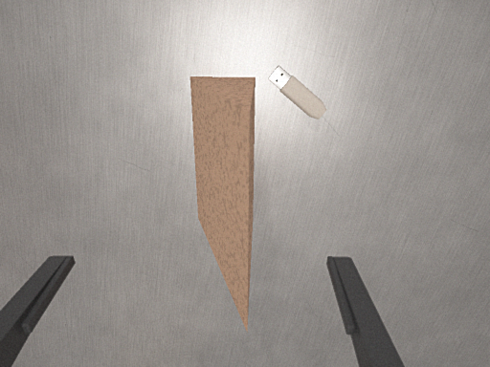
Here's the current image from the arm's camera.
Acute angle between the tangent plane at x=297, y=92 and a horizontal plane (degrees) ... 1
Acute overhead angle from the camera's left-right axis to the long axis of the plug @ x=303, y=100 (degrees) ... 39
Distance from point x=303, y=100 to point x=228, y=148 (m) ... 0.096
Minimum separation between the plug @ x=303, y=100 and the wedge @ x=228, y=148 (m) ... 0.009
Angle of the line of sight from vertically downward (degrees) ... 24
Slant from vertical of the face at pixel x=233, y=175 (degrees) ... 21
